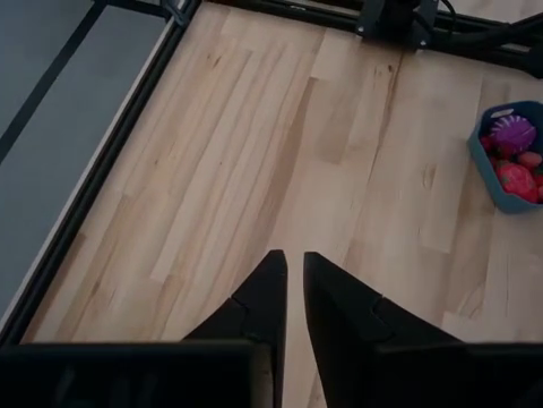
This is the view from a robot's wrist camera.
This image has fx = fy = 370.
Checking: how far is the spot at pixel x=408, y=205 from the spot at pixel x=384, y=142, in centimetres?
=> 11.0 cm
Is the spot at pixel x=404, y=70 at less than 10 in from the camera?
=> No
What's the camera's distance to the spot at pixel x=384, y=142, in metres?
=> 0.582 m
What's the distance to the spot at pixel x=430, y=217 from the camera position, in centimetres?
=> 53.7 cm
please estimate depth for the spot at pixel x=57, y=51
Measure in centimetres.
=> 175.2 cm
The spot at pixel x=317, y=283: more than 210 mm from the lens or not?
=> No
